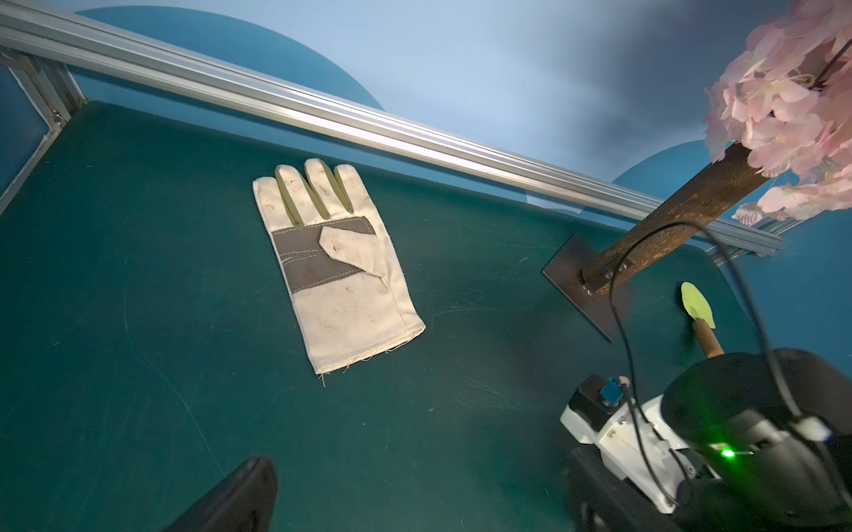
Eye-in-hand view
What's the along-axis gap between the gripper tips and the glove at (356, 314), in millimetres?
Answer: 207mm.
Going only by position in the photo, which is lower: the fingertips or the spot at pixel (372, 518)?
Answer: The spot at pixel (372, 518).
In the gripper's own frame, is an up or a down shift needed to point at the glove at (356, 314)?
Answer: Down.
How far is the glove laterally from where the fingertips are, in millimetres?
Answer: 69mm left.
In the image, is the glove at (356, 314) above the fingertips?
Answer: Yes.
